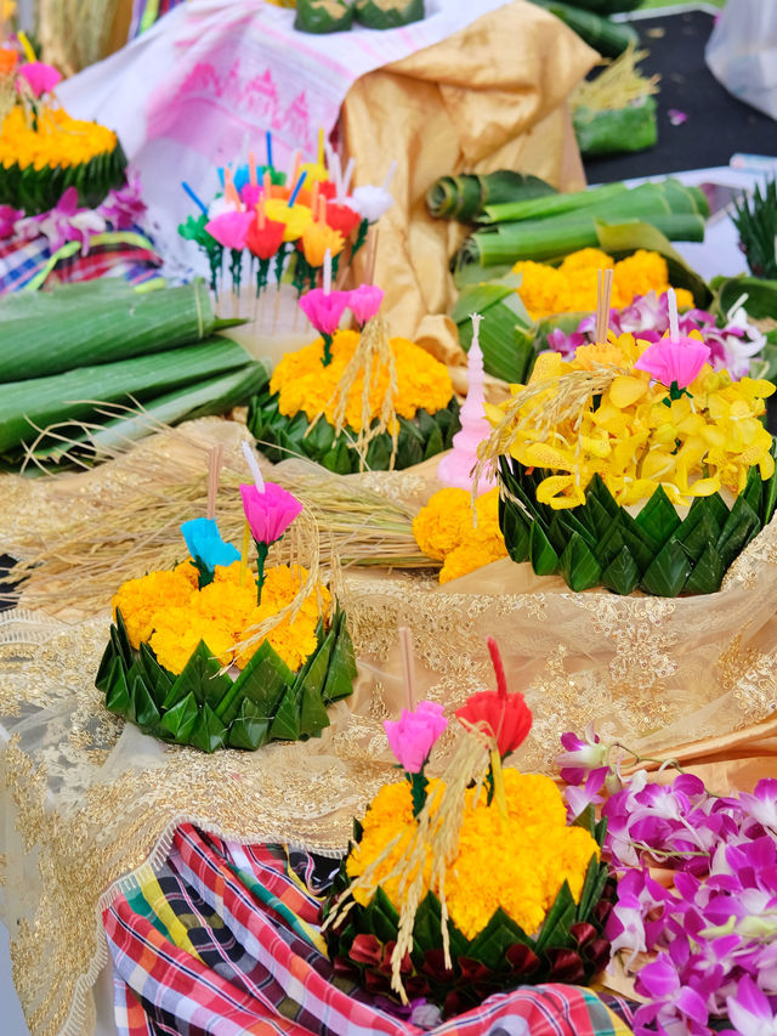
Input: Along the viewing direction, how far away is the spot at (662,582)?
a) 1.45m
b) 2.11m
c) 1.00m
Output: a
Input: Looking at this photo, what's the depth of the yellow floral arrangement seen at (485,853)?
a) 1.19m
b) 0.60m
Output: a
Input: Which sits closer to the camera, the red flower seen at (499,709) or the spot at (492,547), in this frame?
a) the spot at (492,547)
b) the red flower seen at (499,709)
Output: b
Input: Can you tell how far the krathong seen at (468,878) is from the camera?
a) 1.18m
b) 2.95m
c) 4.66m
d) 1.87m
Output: a
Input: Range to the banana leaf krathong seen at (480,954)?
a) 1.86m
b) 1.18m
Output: b
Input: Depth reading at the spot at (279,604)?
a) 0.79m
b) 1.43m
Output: b
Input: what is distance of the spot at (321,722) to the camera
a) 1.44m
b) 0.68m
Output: a
